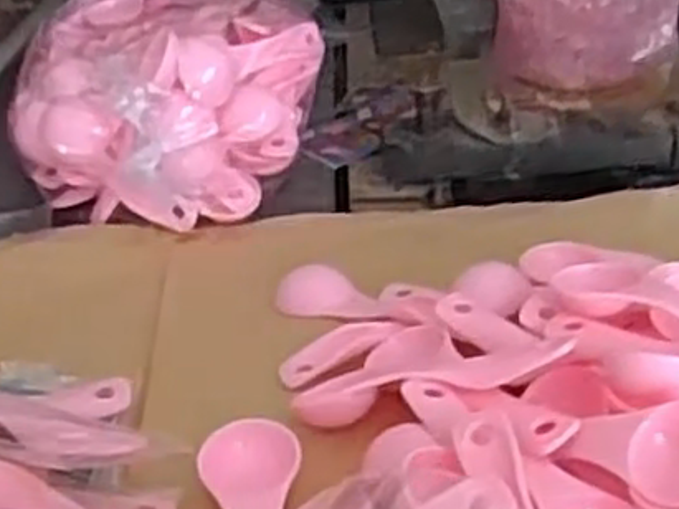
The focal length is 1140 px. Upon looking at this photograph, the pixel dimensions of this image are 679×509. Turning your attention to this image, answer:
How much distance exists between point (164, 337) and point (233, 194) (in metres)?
0.113

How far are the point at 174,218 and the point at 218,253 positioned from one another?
40 millimetres

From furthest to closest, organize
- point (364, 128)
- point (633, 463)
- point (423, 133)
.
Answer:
point (364, 128), point (423, 133), point (633, 463)

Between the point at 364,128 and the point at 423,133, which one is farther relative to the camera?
the point at 364,128

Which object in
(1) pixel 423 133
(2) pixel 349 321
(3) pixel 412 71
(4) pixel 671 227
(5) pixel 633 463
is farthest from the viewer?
(3) pixel 412 71

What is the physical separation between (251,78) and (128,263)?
124mm

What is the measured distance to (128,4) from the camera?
71.4cm

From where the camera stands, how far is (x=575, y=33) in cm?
63.4

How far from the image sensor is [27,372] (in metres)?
0.480

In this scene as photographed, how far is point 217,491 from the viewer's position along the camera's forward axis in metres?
0.398

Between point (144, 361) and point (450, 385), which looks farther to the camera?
point (144, 361)

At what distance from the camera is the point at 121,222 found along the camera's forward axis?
1.968ft

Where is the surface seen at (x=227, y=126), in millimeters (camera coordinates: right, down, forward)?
(-59, -67, 598)

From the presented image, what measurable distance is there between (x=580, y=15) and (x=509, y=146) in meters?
0.085

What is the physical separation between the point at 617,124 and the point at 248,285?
0.767 feet

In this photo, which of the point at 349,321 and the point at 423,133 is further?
the point at 423,133

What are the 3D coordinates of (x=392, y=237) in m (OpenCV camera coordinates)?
(0.026, -0.009, 0.566)

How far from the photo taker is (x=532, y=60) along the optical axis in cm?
66.4

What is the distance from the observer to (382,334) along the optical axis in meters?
0.473

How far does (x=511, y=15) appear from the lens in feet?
2.128

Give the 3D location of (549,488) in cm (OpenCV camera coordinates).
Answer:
(6.6, 7.4, 36.0)

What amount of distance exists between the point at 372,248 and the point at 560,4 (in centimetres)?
18.6

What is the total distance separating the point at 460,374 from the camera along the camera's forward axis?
1.365 feet
